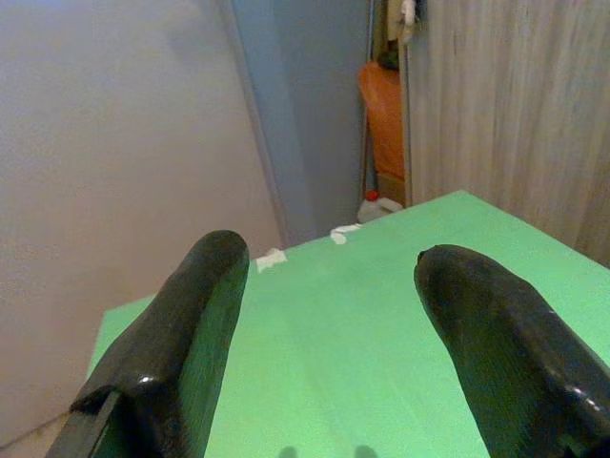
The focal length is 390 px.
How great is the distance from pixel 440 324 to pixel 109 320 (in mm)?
535

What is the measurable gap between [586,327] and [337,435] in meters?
0.262

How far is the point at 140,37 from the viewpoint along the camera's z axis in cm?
72.3

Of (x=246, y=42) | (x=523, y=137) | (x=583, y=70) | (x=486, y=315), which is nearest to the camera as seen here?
(x=486, y=315)

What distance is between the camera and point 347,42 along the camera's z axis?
3.091 ft

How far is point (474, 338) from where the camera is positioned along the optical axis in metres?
0.079

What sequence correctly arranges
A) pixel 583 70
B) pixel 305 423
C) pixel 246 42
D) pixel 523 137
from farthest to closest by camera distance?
pixel 246 42 > pixel 523 137 > pixel 583 70 > pixel 305 423

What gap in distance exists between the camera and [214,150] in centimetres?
87.6

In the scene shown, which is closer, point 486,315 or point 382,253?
point 486,315

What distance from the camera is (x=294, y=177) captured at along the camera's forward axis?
1018 mm

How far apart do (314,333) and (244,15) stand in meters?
0.698

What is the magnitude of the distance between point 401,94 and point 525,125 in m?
0.274

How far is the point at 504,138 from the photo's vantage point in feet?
2.110

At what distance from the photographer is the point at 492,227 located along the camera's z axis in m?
0.535

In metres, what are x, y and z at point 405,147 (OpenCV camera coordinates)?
(0.216, -0.181, 0.850)

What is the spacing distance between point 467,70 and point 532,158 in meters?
0.186

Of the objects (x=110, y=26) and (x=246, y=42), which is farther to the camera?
(x=246, y=42)

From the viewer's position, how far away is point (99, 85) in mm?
717

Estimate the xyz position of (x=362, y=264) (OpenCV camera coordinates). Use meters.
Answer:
(0.073, 0.048, 0.514)

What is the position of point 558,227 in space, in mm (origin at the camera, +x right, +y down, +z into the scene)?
(414, -2, 629)

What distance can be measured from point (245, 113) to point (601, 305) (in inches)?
29.47

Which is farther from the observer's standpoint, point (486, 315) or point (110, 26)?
point (110, 26)

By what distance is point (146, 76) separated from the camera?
753mm
